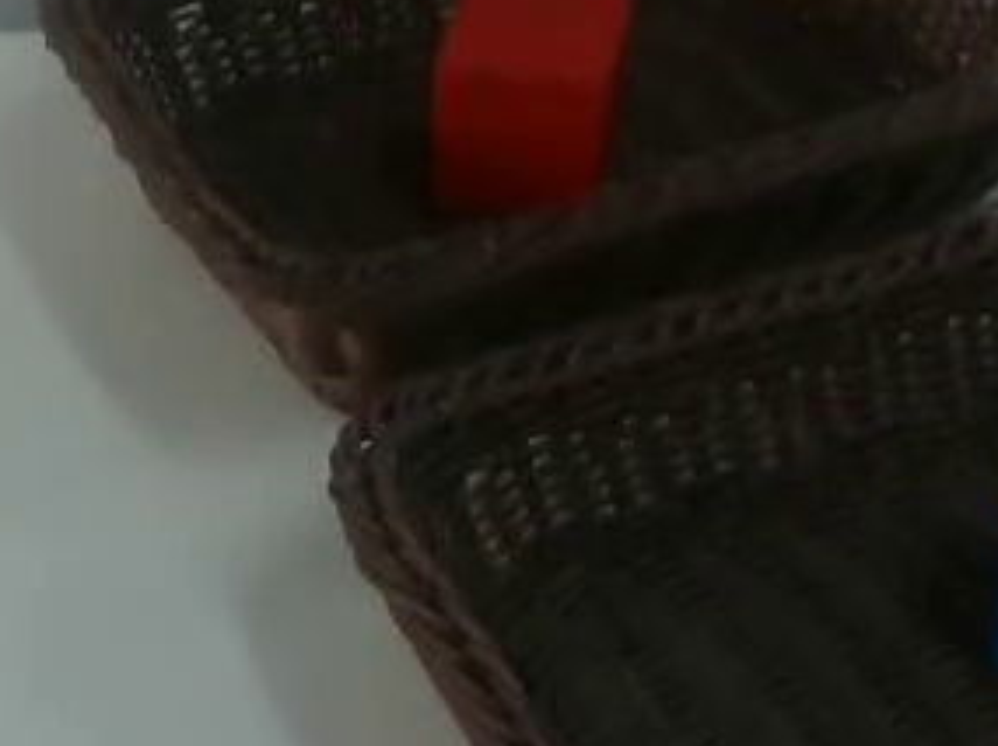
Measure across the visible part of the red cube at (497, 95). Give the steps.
Real size ≈ 5.1 cm
Endpoints: (434, 92), (616, 103)
Size in pixels = √((616 - 434)² + (103 - 92)²) = 182 px
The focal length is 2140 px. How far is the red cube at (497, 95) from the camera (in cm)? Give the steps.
Distance from the camera = focal length × real size / size in pixels = 2140 × 5.1 / 182 = 60.0 cm
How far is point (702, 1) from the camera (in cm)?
72.0
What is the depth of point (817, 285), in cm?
54.8
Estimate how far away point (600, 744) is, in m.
0.51
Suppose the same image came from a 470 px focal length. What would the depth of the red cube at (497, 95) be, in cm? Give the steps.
Distance from the camera = focal length × real size / size in pixels = 470 × 5.1 / 182 = 13.2 cm
